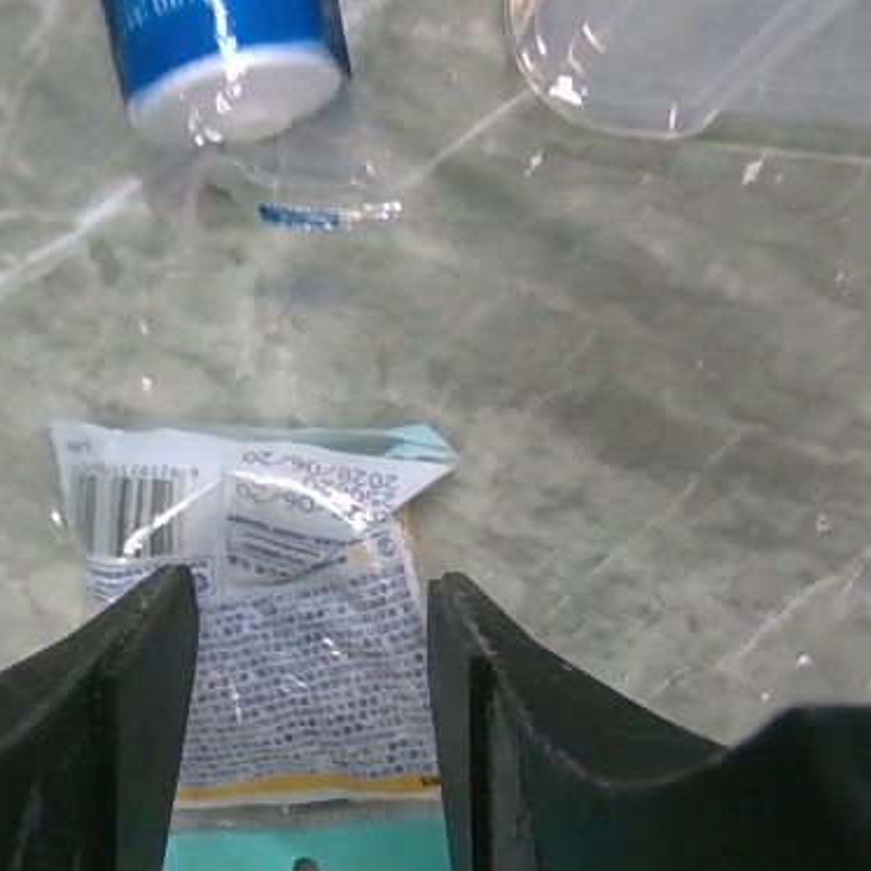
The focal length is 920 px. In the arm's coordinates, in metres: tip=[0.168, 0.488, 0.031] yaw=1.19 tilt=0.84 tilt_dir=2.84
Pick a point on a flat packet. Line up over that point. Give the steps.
Flat packet: at (283, 531)
Going straight down, the gripper lands at: (338, 564)
Offset right in the image ≈ -0.010 m
Offset up in the image ≈ 0.007 m
Image right, in the arm's axes = (cos(yaw), sin(yaw)) = (cos(1.19), sin(1.19)) = (0.372, 0.928)
Image up, in the arm's axes = (-sin(yaw), cos(yaw)) = (-0.928, 0.372)
Move = offset right × image right + offset up × image up = -0.010 × (0.372, 0.928) + 0.007 × (-0.928, 0.372) = (-0.010, -0.007) m
Goal = tip + move = (0.168, 0.488) + (-0.010, -0.007) = (0.158, 0.481) m
Distance to move = √((-0.010)² + (-0.007)²) = 0.012 m
Already lined up (within 0.02 m)? 0.012 < 0.02, so yes
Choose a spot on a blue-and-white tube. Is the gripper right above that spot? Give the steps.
Blue-and-white tube: at (218, 5)
Going straight down, the gripper lands at: (338, 564)
Offset right in the image ≈ -0.016 m
Offset up in the image ≈ 0.087 m
Image right, in the arm's axes = (cos(yaw), sin(yaw)) = (cos(1.19), sin(1.19)) = (0.372, 0.928)
Image up, in the arm's axes = (-sin(yaw), cos(yaw)) = (-0.928, 0.372)
Move = offset right × image right + offset up × image up = -0.016 × (0.372, 0.928) + 0.087 × (-0.928, 0.372) = (-0.087, 0.018) m
Goal = tip + move = (0.168, 0.488) + (-0.087, 0.018) = (0.081, 0.506) m
Distance to move = √((-0.087)² + 0.018²) = 0.089 m
Lined up (within 0.02 m)? 0.089 ≥ 0.02, so no
